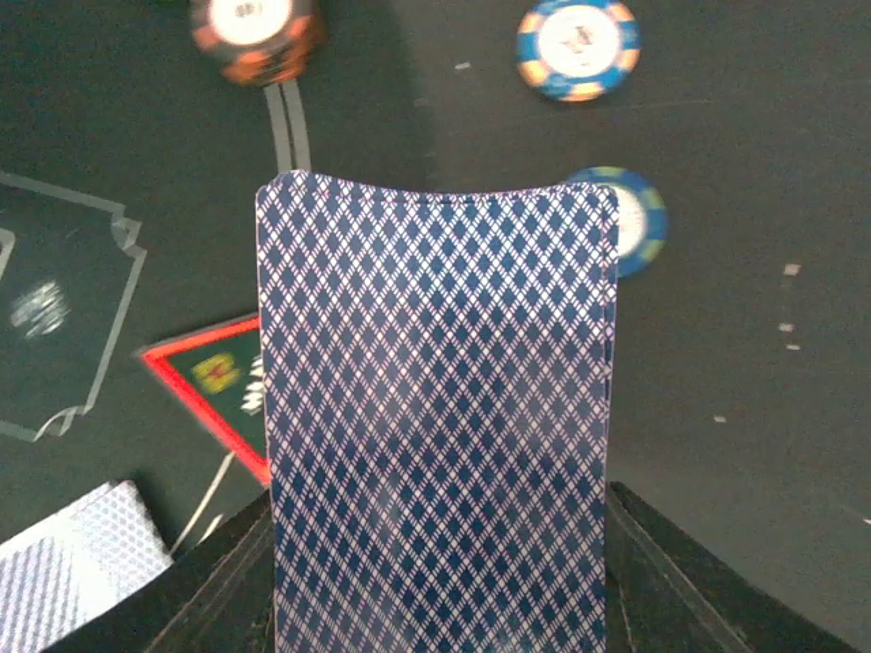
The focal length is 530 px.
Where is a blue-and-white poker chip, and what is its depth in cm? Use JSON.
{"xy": [579, 46], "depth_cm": 18.7}
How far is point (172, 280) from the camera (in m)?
0.19
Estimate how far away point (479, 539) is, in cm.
8.3
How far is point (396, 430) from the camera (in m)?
0.08
